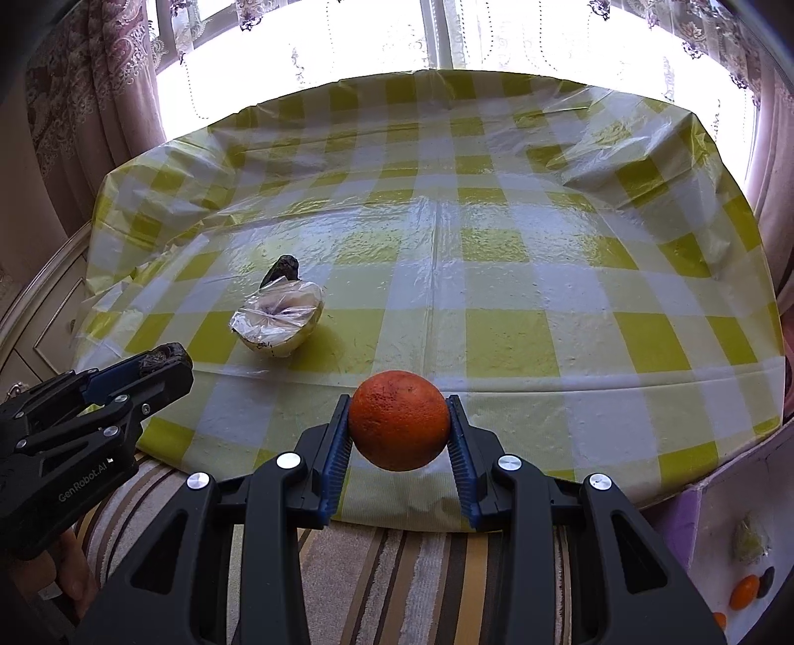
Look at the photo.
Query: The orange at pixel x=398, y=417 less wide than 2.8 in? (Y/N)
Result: Y
